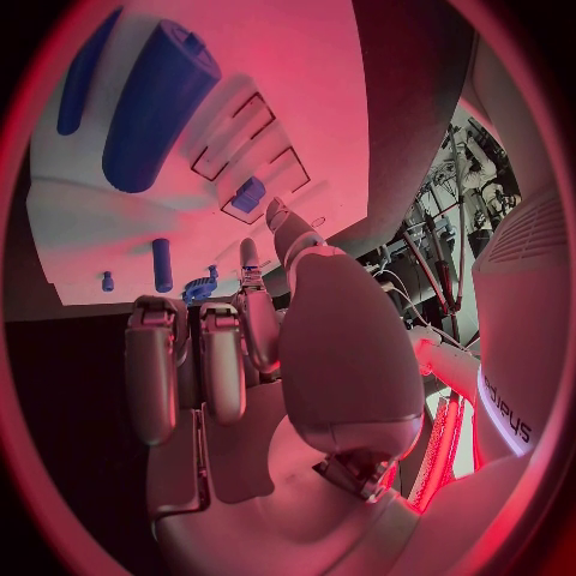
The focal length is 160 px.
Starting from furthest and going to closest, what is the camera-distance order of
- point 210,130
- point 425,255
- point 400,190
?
point 425,255 > point 400,190 > point 210,130

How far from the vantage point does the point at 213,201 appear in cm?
13.0

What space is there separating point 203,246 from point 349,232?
0.952ft

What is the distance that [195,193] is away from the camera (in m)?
0.114

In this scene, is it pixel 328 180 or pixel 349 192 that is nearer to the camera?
pixel 328 180

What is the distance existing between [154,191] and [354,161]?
185mm

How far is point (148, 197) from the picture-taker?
92mm

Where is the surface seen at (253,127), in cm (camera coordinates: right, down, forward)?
(-1.8, -7.5, 7.7)

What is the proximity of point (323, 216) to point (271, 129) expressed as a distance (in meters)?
0.151

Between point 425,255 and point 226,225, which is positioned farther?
point 425,255

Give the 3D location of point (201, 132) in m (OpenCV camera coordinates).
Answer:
(-0.051, -0.076, 0.074)

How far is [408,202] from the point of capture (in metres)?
0.272

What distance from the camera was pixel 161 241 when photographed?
0.390 feet

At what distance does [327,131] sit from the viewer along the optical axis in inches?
4.03

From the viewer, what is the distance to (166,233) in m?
0.130

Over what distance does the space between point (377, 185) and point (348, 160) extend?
9.0cm

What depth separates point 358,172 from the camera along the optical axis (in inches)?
6.15

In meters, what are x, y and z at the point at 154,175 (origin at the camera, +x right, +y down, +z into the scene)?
(-0.064, -0.044, 0.057)

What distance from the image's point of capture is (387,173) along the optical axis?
0.561ft

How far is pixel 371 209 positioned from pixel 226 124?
0.270 metres

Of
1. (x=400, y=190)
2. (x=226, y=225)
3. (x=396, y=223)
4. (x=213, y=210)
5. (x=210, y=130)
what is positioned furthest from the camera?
(x=396, y=223)

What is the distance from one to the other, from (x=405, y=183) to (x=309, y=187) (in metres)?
0.185

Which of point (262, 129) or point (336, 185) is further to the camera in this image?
point (336, 185)
